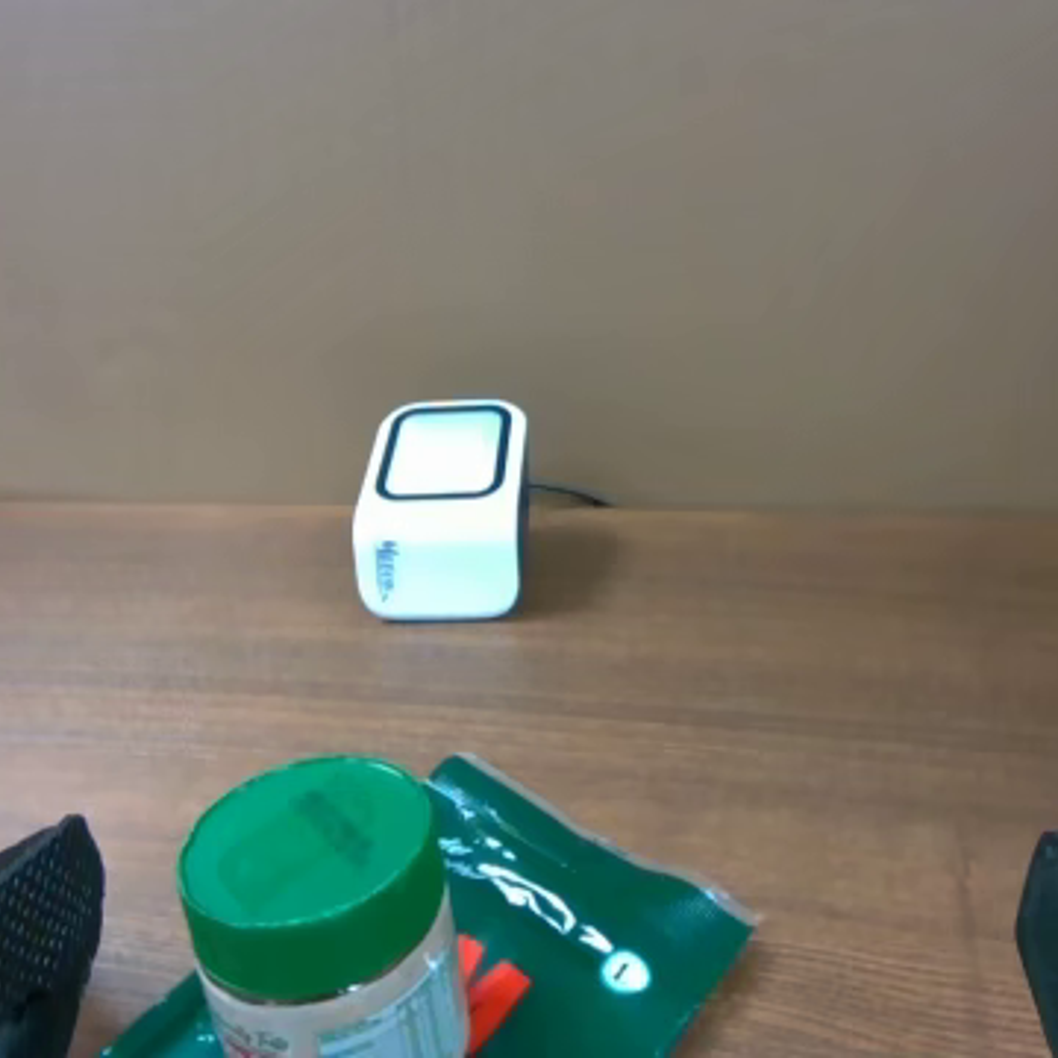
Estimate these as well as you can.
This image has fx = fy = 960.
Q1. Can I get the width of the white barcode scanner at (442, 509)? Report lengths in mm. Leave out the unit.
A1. 93

